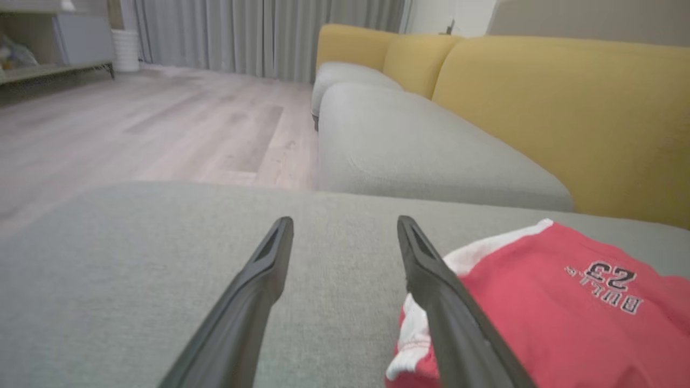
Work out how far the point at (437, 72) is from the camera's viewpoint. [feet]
4.8 feet.
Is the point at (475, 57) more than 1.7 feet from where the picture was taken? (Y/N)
Y.
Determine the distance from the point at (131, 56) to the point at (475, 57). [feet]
9.6 feet.
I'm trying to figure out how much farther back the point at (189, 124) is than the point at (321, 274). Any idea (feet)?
4.2 feet.
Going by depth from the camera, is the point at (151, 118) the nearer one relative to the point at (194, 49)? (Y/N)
Y.
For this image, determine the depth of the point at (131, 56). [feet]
7.7 feet.
